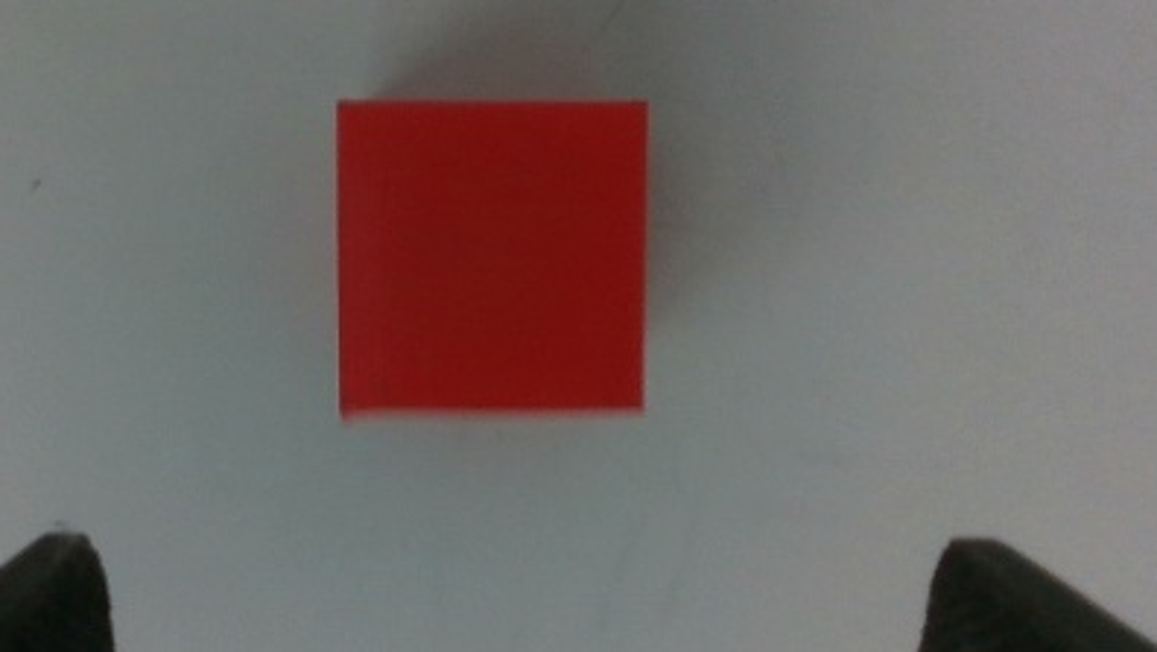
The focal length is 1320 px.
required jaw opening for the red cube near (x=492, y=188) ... 4.8 cm
